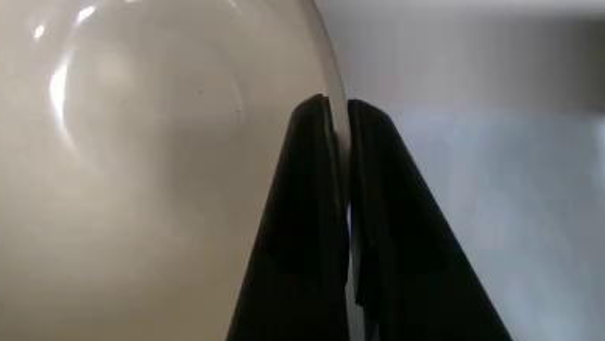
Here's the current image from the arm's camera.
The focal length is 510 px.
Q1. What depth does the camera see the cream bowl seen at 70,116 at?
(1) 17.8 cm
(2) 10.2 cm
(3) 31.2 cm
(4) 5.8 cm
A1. (1) 17.8 cm

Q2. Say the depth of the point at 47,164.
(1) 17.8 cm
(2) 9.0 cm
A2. (1) 17.8 cm

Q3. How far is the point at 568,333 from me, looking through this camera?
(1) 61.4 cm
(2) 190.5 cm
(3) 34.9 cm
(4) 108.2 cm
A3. (1) 61.4 cm

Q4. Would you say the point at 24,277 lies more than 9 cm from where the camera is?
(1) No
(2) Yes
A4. (2) Yes

